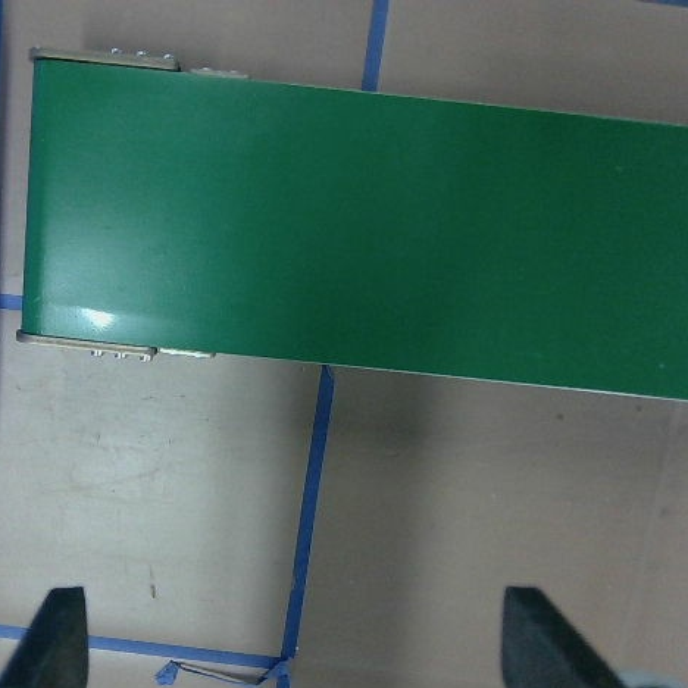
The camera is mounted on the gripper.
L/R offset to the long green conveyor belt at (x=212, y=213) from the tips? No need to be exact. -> It's 0.03 m left.
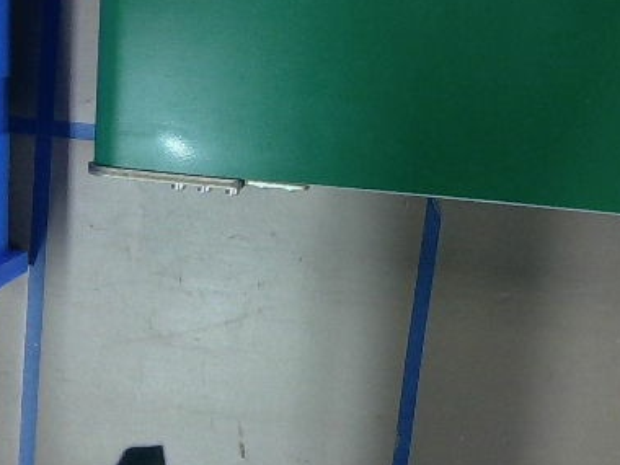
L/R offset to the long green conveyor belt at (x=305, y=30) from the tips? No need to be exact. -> It's 0.03 m left.
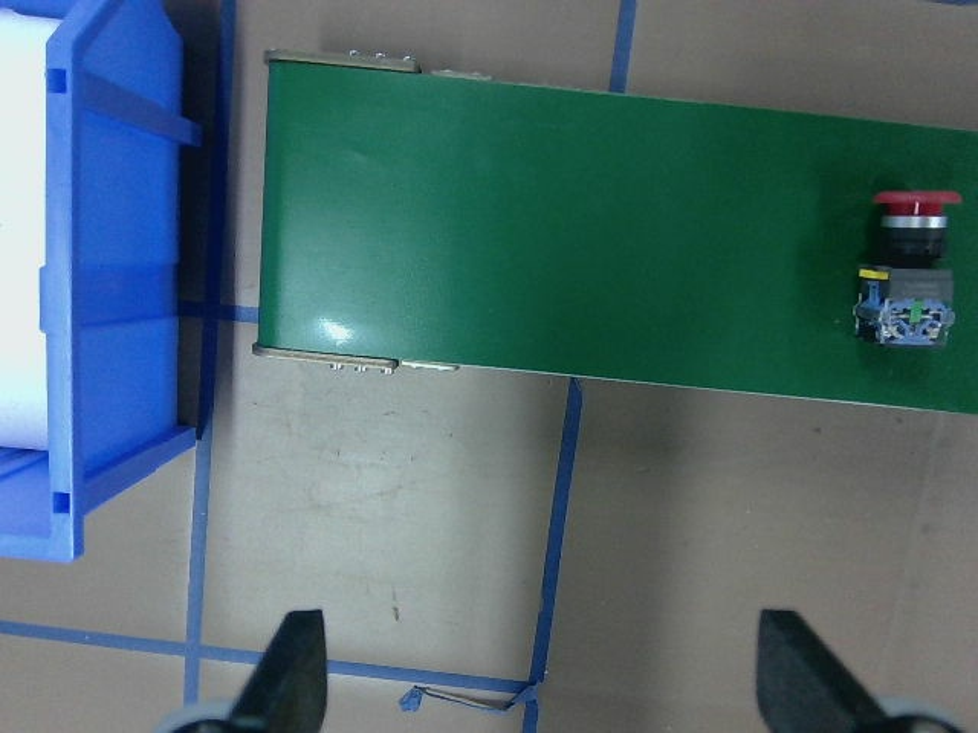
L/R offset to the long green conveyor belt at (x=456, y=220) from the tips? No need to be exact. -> It's 0.03 m left.
